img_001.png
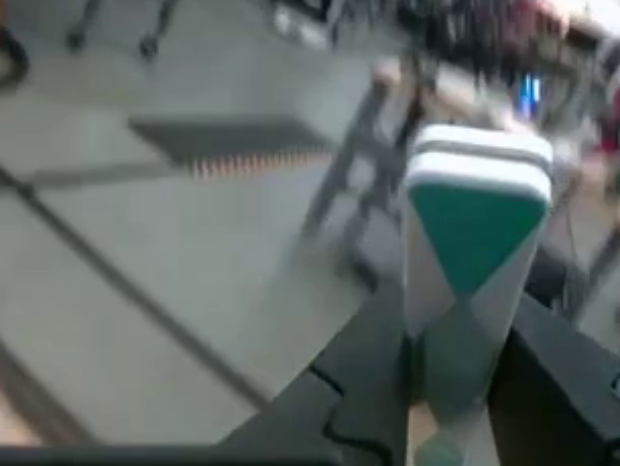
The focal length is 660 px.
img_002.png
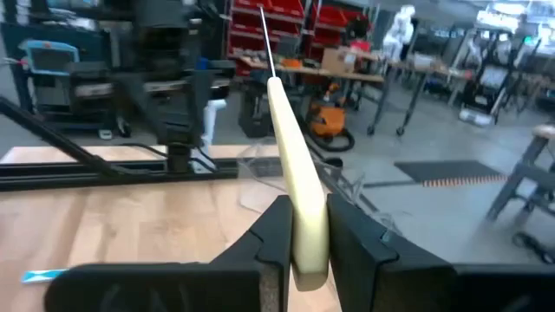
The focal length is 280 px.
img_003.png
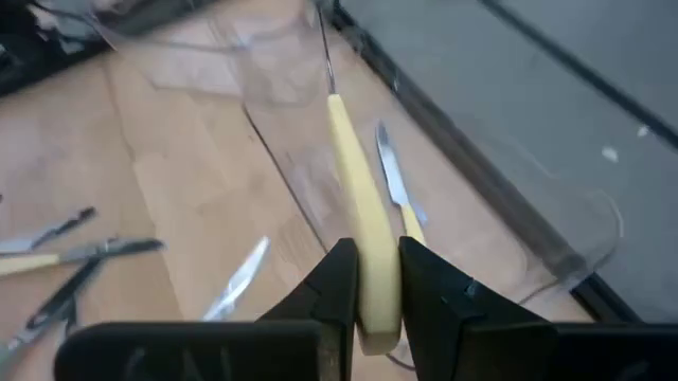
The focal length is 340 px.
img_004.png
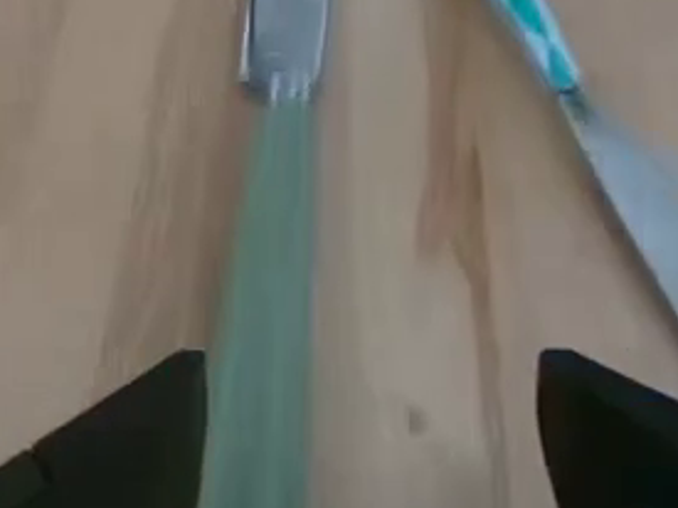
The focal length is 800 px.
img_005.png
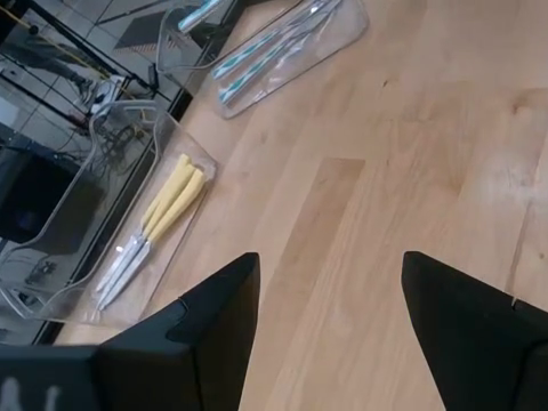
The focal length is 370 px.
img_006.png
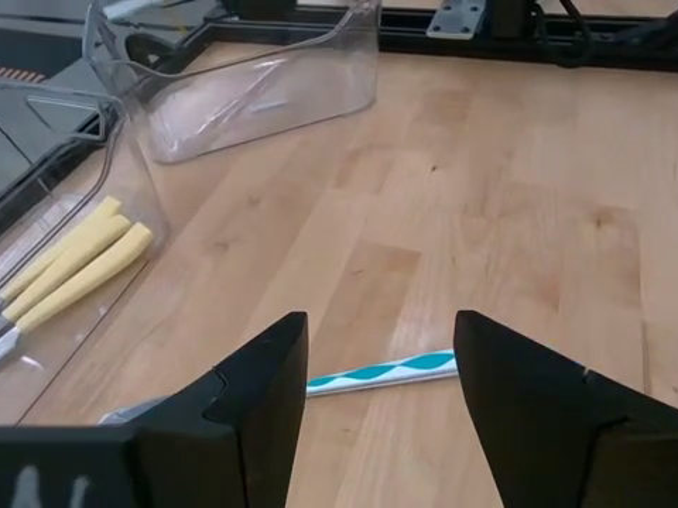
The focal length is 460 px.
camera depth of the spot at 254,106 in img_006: 0.41 meters
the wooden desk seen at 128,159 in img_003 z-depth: 0.39 meters
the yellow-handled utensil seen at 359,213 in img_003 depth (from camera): 0.11 meters
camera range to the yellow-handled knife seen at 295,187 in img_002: 0.11 meters
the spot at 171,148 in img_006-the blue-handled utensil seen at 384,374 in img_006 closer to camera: the blue-handled utensil seen at 384,374 in img_006
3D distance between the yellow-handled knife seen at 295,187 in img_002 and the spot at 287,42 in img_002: 4.15 meters
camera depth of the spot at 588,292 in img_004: 0.15 meters
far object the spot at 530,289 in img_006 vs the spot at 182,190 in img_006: the spot at 182,190 in img_006
